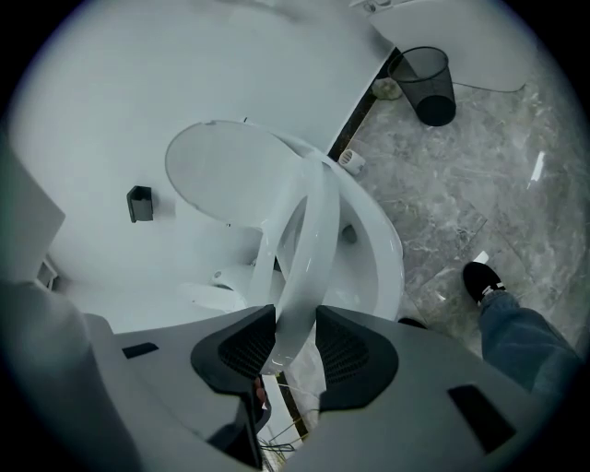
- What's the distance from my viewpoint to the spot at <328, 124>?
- It's roughly 24.9 in from the lens.
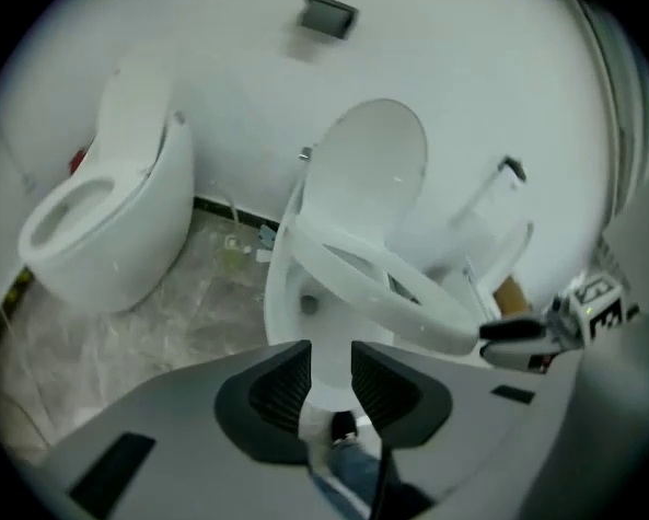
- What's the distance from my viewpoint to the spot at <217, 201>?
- It's roughly 32.3 in from the lens.
